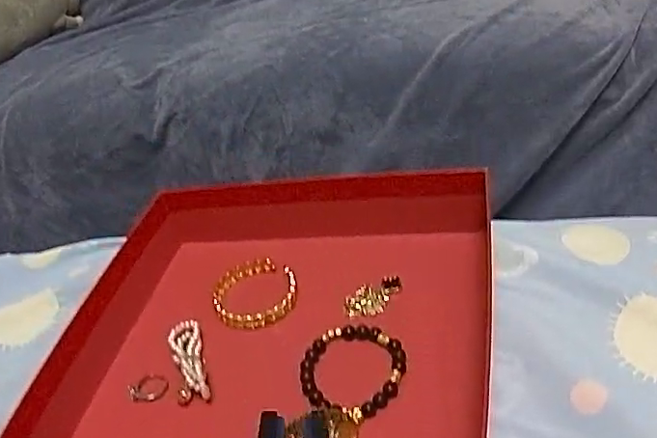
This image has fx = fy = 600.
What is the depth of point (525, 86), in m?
0.71
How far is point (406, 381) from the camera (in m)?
0.31
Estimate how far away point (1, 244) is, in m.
1.07
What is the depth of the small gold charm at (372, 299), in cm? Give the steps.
Real size ≈ 3.6 cm
Opposite edges: (345, 308), (400, 290)
Size in pixels = √((400 − 345)² + (308 − 290)²) = 58 px
Depth = focal length × real size / size in pixels = 600 × 3.6 / 58 = 37.2 cm
